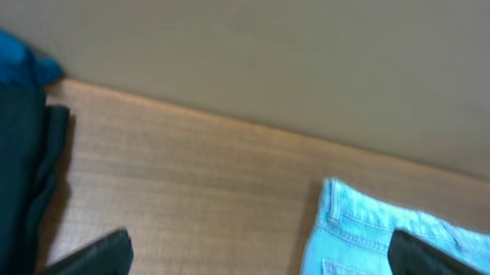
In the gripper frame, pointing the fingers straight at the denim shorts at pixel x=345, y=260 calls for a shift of 82 mm to the right and 143 mm down.
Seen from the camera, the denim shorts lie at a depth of 262 mm.
